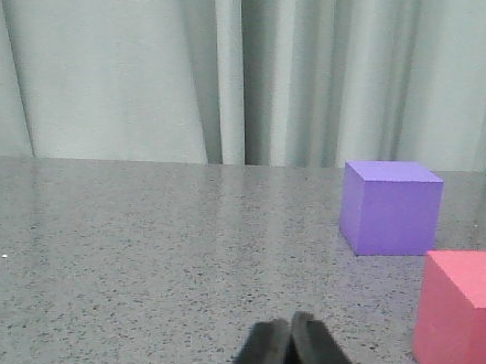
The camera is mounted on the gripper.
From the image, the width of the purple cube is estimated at 7.8cm.
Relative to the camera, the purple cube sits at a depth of 39.9cm.
